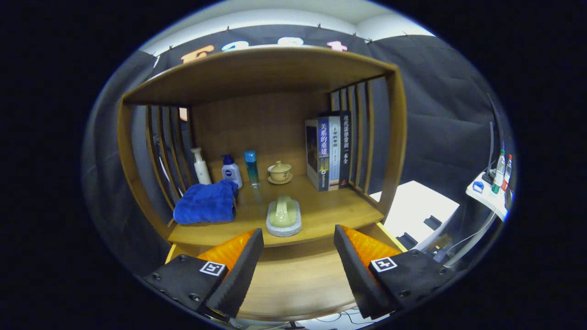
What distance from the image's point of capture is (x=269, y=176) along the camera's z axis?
56.8 centimetres

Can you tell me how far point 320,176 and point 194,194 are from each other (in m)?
0.38

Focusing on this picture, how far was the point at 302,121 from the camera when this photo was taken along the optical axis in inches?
21.60

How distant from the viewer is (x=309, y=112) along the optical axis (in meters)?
0.54

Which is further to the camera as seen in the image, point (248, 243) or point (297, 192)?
point (297, 192)

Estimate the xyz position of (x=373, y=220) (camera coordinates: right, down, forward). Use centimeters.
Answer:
(17.7, 13.2, 30.3)

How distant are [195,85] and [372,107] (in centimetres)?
44.1

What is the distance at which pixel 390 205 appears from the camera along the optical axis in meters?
0.29

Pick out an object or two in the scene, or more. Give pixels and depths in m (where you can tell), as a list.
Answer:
- folded blue towel (207, 202): 0.310 m
- white pump bottle (201, 166): 0.441 m
- pulled-out drawer (293, 284)
- small white-and-blue bottle (231, 172): 0.481 m
- white box (419, 213): 0.453 m
- teal bottle (251, 168): 0.493 m

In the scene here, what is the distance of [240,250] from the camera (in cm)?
9.5

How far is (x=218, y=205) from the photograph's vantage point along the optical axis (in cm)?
30.9

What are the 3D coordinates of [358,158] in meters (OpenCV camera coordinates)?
(0.178, -0.041, 0.412)

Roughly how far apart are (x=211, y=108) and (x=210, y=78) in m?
0.26

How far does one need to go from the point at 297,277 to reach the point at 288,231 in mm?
153

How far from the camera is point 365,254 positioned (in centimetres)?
8.2

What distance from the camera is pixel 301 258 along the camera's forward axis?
330mm

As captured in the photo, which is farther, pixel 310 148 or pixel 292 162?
pixel 292 162

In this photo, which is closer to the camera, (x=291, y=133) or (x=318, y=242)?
(x=318, y=242)
